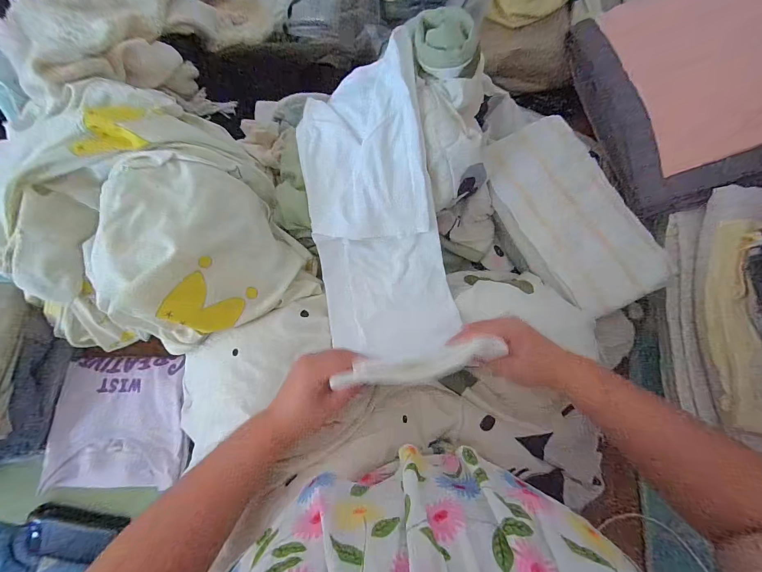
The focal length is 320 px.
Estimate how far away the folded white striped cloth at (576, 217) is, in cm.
53.2
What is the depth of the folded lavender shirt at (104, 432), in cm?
56.1
